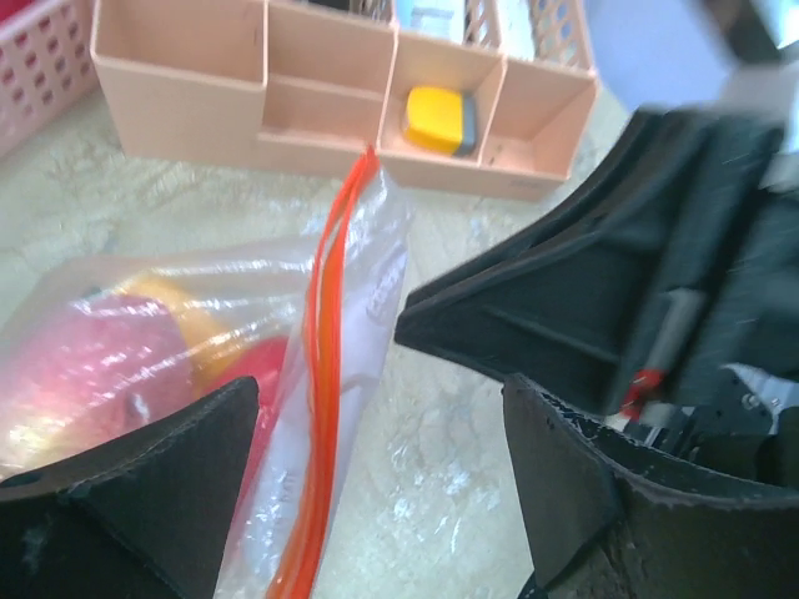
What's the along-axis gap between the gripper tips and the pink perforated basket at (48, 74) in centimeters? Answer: 19.7 cm forward.
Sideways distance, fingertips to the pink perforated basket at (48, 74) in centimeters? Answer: Roughly 19.2 cm left for the pink perforated basket at (48, 74).
